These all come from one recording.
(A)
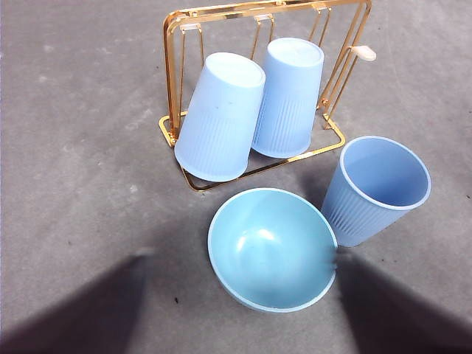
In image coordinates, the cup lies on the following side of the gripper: right.
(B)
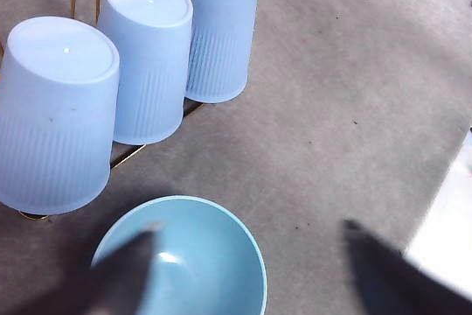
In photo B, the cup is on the left.
